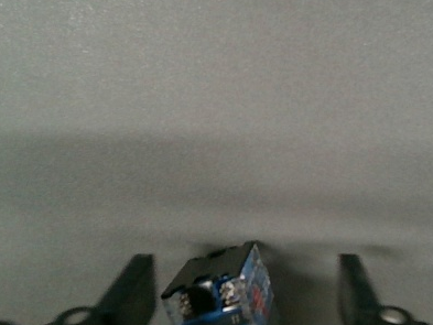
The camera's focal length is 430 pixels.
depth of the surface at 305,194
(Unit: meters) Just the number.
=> 0.171
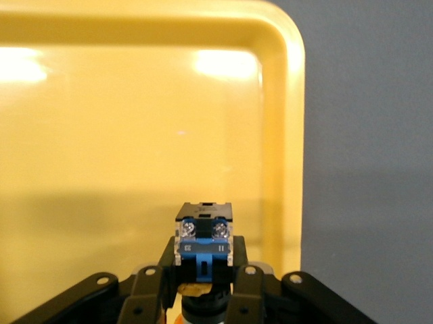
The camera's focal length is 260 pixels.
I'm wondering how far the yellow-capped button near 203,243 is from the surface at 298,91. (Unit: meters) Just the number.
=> 0.128
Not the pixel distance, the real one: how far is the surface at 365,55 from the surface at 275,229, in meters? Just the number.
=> 0.166
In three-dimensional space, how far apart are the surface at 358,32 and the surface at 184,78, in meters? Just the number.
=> 0.151
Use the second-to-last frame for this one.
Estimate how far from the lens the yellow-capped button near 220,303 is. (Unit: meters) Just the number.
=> 0.150
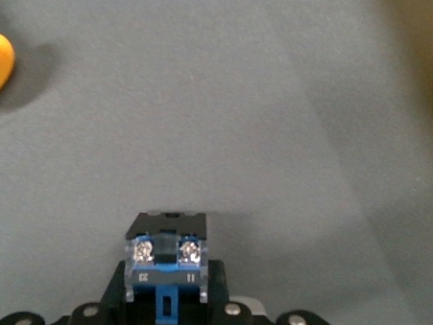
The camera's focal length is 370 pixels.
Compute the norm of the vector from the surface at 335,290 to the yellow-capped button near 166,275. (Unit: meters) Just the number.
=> 0.085
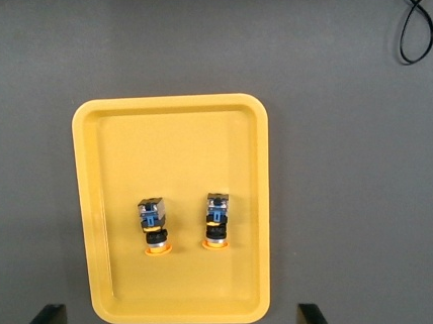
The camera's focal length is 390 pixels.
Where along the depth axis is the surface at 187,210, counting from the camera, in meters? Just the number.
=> 0.571
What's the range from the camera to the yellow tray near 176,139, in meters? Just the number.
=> 0.556
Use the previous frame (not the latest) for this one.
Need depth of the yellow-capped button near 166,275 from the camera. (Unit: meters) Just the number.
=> 0.129
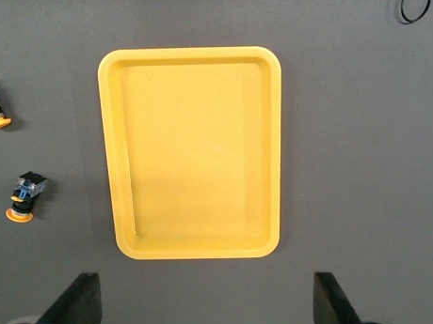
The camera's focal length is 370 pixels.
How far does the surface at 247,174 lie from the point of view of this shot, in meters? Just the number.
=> 0.588
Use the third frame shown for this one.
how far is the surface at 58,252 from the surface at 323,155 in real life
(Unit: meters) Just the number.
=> 0.125
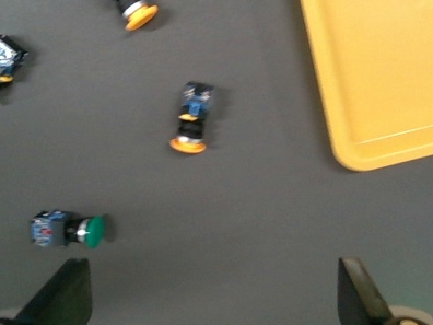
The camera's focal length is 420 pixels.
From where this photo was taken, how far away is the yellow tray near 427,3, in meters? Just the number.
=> 0.445
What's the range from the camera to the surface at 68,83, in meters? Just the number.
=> 0.495
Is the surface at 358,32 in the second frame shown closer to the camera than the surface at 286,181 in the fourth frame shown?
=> yes
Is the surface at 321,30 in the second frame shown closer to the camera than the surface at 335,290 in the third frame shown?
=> no
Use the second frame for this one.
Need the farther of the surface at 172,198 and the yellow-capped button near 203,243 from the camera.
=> surface at 172,198
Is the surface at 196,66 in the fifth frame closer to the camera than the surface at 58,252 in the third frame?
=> no
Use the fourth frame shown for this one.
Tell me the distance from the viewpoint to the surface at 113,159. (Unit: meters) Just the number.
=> 0.562
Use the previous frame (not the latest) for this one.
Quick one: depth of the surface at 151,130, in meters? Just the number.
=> 0.575
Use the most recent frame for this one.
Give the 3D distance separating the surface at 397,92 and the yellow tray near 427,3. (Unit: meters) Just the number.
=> 0.103
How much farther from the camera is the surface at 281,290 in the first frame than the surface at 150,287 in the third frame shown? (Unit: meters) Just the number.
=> 0.051
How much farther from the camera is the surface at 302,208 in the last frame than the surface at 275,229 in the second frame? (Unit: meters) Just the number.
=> 0.317
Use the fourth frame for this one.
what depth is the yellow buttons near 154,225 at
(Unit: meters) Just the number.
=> 0.532
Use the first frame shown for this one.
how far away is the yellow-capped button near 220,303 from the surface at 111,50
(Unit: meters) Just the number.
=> 0.108
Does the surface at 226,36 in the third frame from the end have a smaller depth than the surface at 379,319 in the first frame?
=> no
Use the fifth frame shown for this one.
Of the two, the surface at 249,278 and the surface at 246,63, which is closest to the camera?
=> surface at 246,63
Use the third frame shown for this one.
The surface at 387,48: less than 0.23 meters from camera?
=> yes
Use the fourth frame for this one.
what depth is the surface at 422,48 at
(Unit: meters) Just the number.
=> 0.528
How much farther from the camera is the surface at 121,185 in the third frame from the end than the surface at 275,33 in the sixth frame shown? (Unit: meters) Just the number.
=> 0.104
